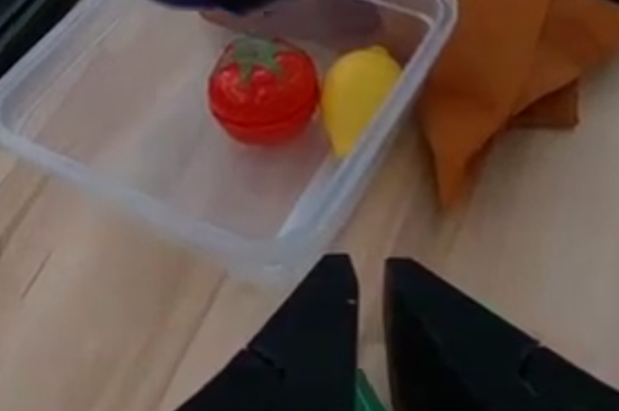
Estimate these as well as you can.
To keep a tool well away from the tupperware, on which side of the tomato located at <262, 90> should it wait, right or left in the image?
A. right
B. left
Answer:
A
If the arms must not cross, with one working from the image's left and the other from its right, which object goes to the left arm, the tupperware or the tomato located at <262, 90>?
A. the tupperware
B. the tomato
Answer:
A
